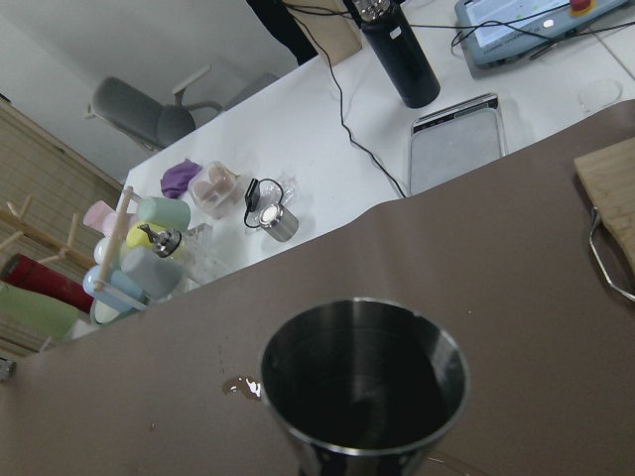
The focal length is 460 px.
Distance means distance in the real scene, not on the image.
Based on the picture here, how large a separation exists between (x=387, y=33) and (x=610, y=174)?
0.42 metres

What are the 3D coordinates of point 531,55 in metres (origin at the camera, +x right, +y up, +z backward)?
(0.349, 0.304, -0.754)

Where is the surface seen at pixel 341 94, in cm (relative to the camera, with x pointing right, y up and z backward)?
(5.2, 32.0, -100.9)

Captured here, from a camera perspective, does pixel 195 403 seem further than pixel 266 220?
No

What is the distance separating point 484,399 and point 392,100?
63.5 cm

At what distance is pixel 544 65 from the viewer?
730 mm

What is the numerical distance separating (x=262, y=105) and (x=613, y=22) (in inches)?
30.14

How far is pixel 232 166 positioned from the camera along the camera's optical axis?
1.10 meters

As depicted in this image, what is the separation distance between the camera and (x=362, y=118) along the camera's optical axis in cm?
91.8

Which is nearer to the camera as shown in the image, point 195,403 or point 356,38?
point 195,403

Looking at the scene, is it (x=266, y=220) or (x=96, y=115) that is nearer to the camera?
(x=266, y=220)

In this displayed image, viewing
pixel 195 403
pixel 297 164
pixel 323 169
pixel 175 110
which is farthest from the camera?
pixel 175 110

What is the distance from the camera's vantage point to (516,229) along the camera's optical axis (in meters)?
0.49

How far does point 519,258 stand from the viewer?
0.47 metres

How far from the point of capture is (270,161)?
102.1cm

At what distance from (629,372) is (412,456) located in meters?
0.31

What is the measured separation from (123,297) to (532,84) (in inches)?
30.16

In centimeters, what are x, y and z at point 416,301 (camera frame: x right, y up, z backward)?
(10.8, -6.7, -50.7)

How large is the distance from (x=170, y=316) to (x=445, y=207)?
45.9 centimetres

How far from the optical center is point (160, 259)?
79.8 centimetres

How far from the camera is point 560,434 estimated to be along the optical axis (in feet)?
1.22

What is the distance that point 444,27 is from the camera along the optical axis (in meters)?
0.93

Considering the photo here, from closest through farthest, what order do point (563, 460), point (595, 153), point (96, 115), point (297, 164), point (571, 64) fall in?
point (563, 460) < point (595, 153) < point (571, 64) < point (297, 164) < point (96, 115)
